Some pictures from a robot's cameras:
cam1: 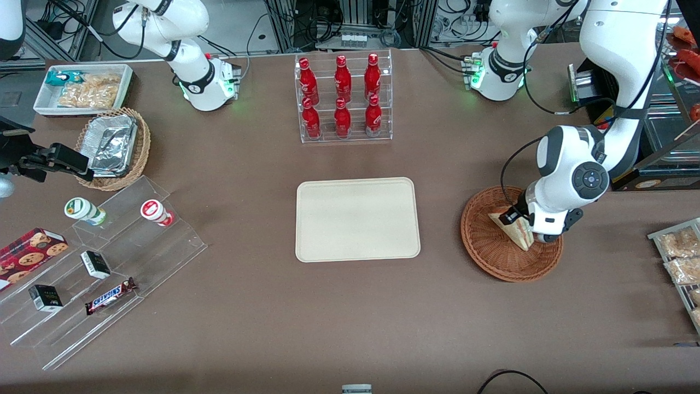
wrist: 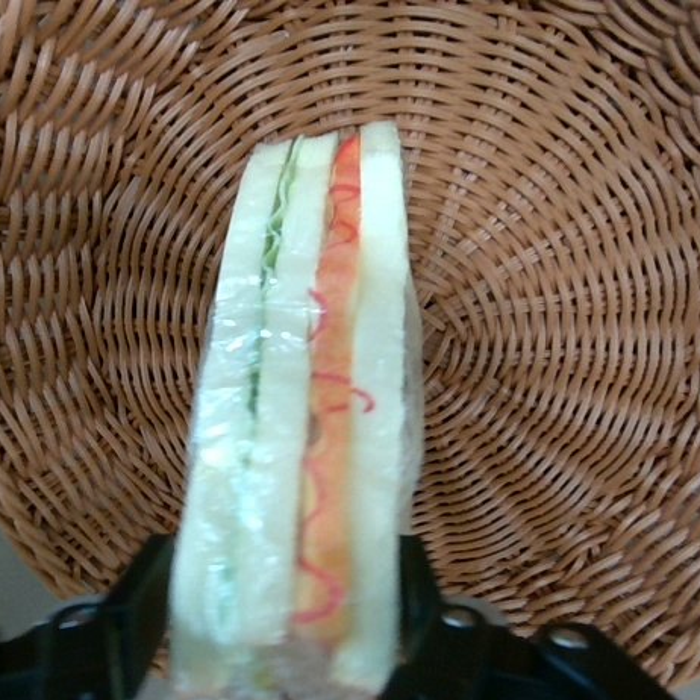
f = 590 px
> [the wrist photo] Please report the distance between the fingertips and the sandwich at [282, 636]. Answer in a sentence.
The sandwich at [282, 636] lies roughly 0.047 metres from the fingertips.
